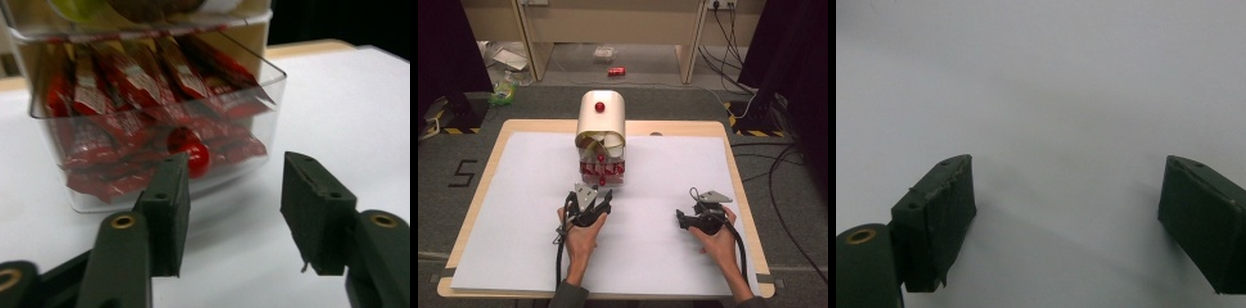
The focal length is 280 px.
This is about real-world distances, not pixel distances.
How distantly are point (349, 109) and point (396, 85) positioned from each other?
0.107m

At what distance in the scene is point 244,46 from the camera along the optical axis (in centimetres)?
16.7

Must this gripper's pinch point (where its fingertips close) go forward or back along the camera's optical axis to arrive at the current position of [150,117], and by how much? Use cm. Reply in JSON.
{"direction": "forward", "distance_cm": 3.1}

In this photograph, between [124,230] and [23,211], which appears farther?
[23,211]

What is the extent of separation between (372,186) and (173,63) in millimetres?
164

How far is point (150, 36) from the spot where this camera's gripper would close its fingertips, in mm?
69

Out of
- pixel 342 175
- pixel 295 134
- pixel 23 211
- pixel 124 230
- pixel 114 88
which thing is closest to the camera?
pixel 124 230

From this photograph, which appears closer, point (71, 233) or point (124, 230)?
point (124, 230)

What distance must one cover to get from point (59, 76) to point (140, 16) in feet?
0.183

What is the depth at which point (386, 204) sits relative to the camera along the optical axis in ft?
0.606

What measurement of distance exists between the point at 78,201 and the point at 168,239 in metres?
0.113

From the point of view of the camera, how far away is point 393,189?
0.644ft

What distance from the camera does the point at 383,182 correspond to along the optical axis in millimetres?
201

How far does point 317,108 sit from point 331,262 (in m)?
0.238

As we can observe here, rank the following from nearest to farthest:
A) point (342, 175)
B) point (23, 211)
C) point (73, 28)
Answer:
point (73, 28) → point (23, 211) → point (342, 175)

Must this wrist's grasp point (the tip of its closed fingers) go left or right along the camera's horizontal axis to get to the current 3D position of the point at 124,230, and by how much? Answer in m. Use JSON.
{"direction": "left", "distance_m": 0.033}

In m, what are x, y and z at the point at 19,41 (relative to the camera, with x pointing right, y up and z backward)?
(-0.072, 0.044, -0.110)

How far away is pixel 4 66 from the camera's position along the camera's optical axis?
169.8cm

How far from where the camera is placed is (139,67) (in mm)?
161

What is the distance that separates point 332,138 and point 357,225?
0.637 ft

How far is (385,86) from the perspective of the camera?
32.7cm

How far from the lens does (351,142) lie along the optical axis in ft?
0.785

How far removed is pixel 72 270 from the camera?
0.063 meters

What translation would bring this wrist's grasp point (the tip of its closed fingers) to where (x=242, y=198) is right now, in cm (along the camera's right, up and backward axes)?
(1.1, -2.4, -7.6)

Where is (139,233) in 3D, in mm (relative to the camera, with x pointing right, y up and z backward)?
(-15, -18, -65)

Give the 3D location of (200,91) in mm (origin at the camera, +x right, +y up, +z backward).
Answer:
(-2, 34, -152)

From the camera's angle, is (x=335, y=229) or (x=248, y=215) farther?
(x=248, y=215)
